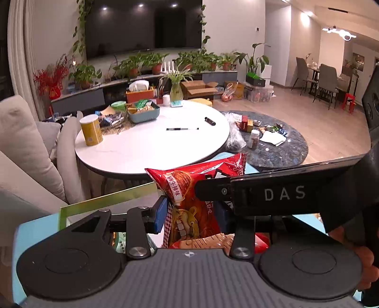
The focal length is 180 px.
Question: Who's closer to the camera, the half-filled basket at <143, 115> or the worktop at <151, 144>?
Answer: worktop

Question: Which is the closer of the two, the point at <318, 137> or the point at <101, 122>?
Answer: point at <101, 122>

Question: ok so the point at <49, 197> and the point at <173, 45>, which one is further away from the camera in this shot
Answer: point at <173, 45>

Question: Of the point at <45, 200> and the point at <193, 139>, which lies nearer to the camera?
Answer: point at <45, 200>

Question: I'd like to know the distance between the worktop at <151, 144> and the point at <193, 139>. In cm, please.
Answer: 16.8

